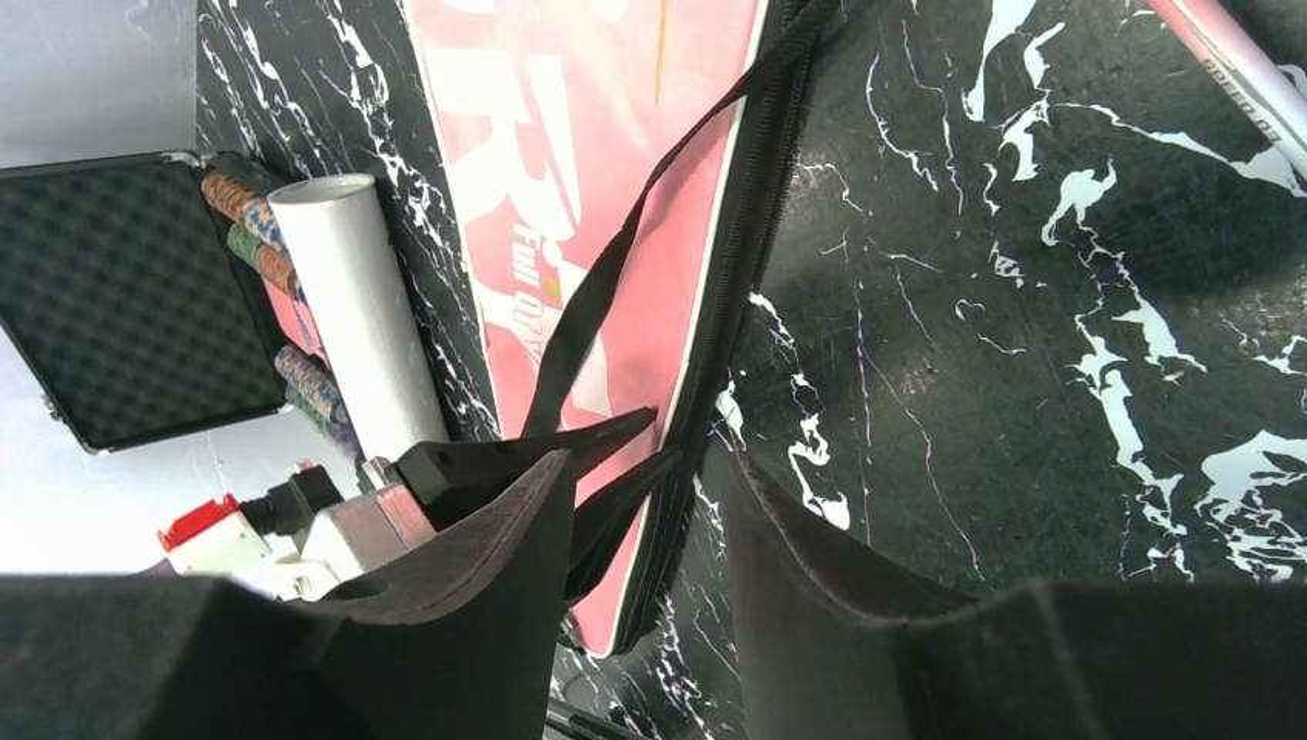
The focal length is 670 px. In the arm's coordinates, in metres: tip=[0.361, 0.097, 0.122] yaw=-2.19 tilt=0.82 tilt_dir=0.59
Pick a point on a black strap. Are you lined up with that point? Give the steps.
Black strap: pixel (592, 299)
Spot straight below the gripper: (890, 304)
Offset right in the picture ≈ -0.130 m
Offset up in the picture ≈ -0.041 m
Picture right, in the arm's axes = (cos(yaw), sin(yaw)) = (cos(-2.19), sin(-2.19)) = (-0.580, -0.814)
Picture up, in the arm's axes = (-sin(yaw), cos(yaw)) = (0.814, -0.580)
Move = offset right · picture right + offset up · picture up = -0.130 · (-0.580, -0.814) + (-0.041) · (0.814, -0.580) = (0.042, 0.130) m
New position = tip + move = (0.361, 0.097) + (0.042, 0.130) = (0.403, 0.227) m
Distance to move = √(0.042² + 0.130²) = 0.137 m
Lined up (within 0.02 m)? 0.137 ≥ 0.02, so no
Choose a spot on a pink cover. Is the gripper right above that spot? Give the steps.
Pink cover: pixel (574, 84)
Spot straight below the gripper: (890, 304)
Offset right in the picture ≈ -0.135 m
Offset up in the picture ≈ 0.050 m
Picture right, in the arm's axes = (cos(yaw), sin(yaw)) = (cos(-2.19), sin(-2.19)) = (-0.580, -0.814)
Picture up, in the arm's axes = (-sin(yaw), cos(yaw)) = (0.814, -0.580)
Move = offset right · picture right + offset up · picture up = -0.135 · (-0.580, -0.814) + 0.050 · (0.814, -0.580) = (0.119, 0.081) m
New position = tip + move = (0.361, 0.097) + (0.119, 0.081) = (0.480, 0.178) m
Distance to move = √(0.119² + 0.081²) = 0.144 m
Lined up (within 0.02 m)? 0.144 ≥ 0.02, so no
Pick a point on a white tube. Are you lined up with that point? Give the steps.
White tube: pixel (324, 208)
Spot straight below the gripper: (890, 304)
Offset right in the picture ≈ -0.344 m
Offset up in the picture ≈ -0.045 m (as if seen from straight overhead; perspective puts the point's pixel above the landing spot)
Picture right, in the arm's axes = (cos(yaw), sin(yaw)) = (cos(-2.19), sin(-2.19)) = (-0.580, -0.814)
Picture up, in the arm's axes = (-sin(yaw), cos(yaw)) = (0.814, -0.580)
Move = offset right · picture right + offset up · picture up = -0.344 · (-0.580, -0.814) + (-0.045) · (0.814, -0.580) = (0.163, 0.306) m
New position = tip + move = (0.361, 0.097) + (0.163, 0.306) = (0.524, 0.403) m
Distance to move = √(0.163² + 0.306²) = 0.347 m
Lined up (within 0.02 m)? 0.347 ≥ 0.02, so no
